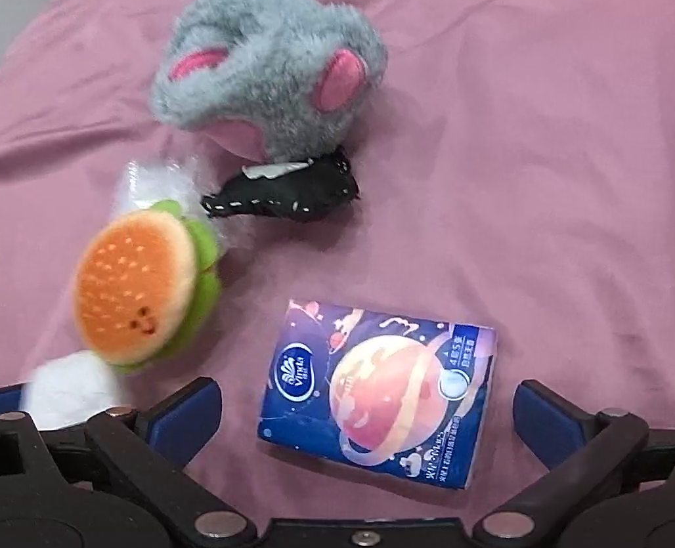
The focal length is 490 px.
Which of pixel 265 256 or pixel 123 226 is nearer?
pixel 123 226

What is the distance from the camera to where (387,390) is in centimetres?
14.7

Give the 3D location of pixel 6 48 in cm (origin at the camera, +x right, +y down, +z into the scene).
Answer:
(-98.4, -65.1, 108.6)

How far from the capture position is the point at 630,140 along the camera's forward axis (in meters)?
0.177

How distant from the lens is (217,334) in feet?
0.641

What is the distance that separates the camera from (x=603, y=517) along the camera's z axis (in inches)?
2.08

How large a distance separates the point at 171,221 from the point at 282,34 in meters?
0.078

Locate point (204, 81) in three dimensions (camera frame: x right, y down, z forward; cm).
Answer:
(-5.2, -7.4, 17.4)

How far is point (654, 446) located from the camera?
7.4 cm

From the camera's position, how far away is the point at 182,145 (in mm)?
249

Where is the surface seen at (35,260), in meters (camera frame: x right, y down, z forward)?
(-0.180, -0.007, 0.252)

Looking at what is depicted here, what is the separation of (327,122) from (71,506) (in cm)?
16.2

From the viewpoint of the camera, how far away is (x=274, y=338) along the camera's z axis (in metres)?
0.188

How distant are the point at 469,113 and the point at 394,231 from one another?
0.222 feet

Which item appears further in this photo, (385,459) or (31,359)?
(31,359)

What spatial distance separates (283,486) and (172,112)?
0.149 meters

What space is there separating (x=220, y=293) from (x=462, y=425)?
0.374ft

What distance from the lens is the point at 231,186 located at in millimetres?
186

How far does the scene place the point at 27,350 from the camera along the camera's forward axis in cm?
22.9

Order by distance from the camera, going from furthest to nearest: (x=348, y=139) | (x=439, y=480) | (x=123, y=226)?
(x=348, y=139) → (x=123, y=226) → (x=439, y=480)

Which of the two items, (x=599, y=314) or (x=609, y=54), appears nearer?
(x=599, y=314)

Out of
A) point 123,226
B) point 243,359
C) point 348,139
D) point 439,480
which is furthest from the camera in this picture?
point 348,139

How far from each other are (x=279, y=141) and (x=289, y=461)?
121 millimetres
